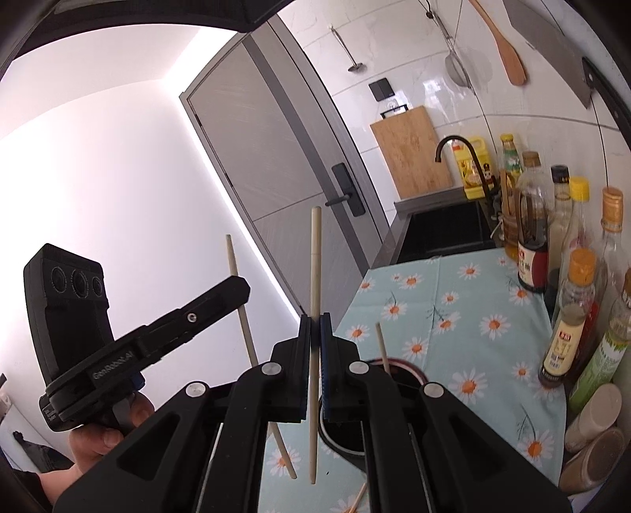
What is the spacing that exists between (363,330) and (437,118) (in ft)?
2.873

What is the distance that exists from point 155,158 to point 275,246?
39.93 inches

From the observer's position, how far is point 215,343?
1.387m

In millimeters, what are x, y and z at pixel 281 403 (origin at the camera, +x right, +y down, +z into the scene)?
(-10, 45, 67)

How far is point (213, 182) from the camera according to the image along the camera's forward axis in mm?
1513

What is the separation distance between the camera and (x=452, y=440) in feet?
0.144

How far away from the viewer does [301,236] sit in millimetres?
1489

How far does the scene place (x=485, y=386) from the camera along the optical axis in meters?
0.255

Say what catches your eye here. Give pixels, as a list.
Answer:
- slanted chopstick (247, 335)

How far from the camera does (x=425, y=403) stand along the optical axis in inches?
2.37

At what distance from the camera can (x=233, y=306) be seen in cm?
14.1

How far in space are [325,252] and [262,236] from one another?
0.466 m

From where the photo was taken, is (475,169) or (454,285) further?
(475,169)

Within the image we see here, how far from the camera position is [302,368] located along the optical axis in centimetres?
8.0

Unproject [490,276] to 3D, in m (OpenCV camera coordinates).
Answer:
(0.400, 0.032, 0.438)

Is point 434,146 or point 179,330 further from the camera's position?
point 434,146

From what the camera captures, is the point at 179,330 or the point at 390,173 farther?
the point at 390,173

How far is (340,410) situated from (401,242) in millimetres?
794
